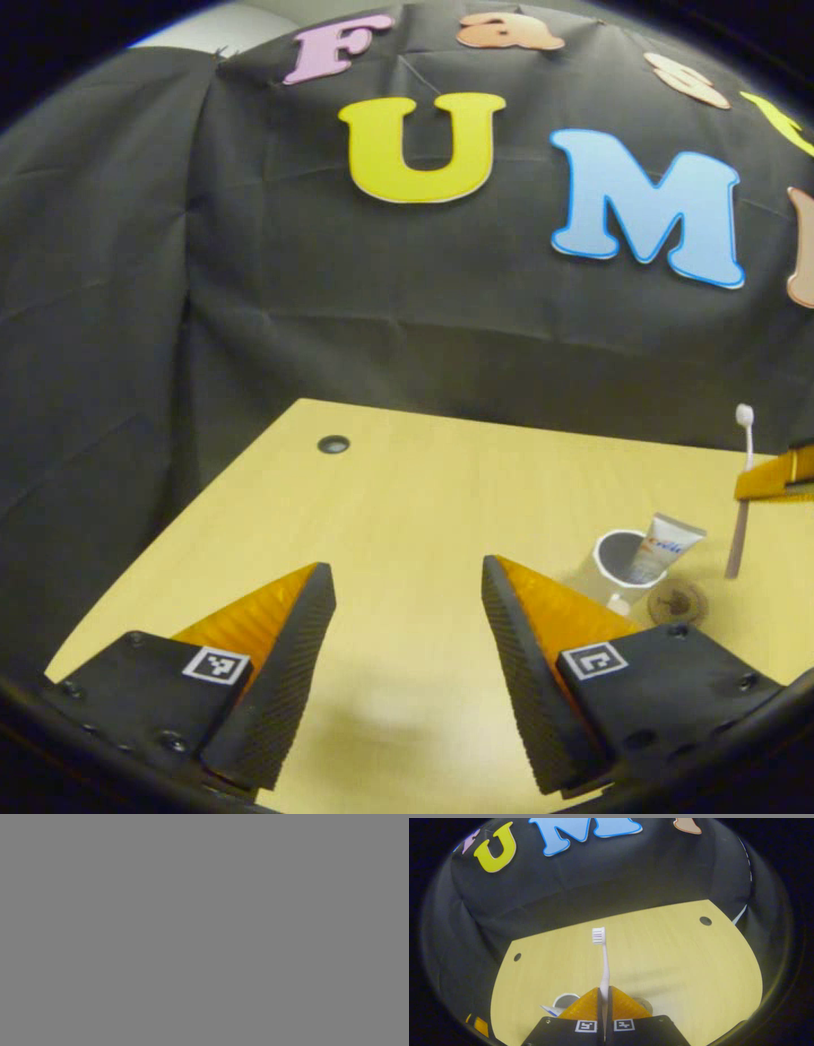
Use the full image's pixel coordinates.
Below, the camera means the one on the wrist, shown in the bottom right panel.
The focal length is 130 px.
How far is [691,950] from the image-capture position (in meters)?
0.325

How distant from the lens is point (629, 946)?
1.314ft

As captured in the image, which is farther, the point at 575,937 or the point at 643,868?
the point at 575,937

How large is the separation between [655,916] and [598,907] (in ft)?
0.780

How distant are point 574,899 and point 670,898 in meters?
0.400

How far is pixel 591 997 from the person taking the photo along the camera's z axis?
10.8 cm

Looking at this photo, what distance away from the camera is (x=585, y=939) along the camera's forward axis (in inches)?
18.67

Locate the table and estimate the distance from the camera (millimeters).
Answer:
(684, 967), 293 millimeters

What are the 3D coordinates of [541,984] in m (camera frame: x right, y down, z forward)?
(-0.243, 0.209, 0.343)

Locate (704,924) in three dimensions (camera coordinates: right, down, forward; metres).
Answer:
(0.370, -0.036, 0.383)

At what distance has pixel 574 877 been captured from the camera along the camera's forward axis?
387mm

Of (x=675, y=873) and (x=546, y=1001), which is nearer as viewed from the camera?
(x=546, y=1001)

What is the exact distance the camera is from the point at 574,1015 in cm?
7.5

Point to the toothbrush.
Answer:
(606, 975)

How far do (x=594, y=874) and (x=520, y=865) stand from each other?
30.0cm

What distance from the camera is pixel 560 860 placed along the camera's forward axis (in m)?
0.327

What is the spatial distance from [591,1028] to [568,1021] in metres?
0.018

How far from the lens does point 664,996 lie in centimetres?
24.8

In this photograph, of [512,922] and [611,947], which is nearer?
[611,947]
